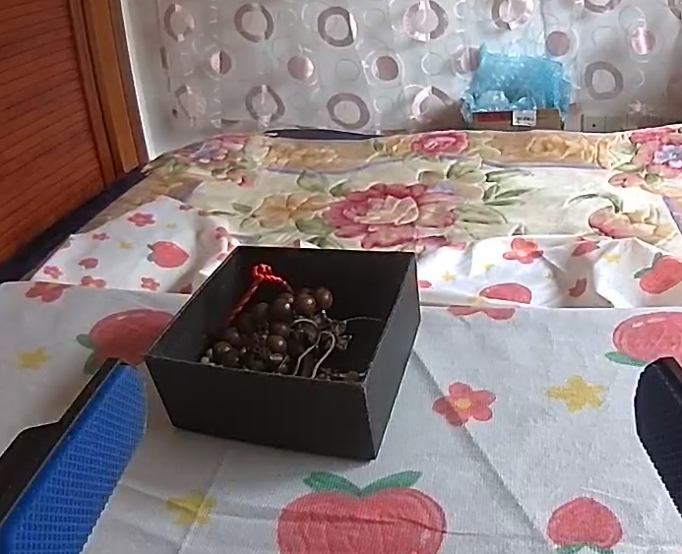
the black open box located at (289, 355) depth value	38.1 centimetres
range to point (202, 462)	32.6 centimetres
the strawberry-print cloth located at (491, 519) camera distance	26.8 centimetres
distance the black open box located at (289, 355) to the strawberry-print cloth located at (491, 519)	16.6 centimetres
